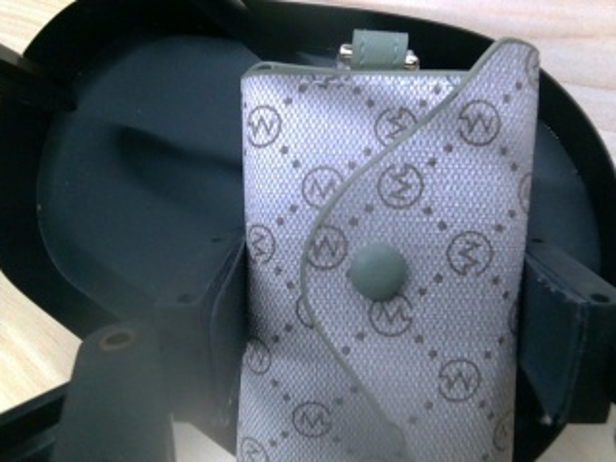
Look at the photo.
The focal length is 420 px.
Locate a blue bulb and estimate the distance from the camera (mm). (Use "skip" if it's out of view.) skip
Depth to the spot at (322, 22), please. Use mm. 156 mm
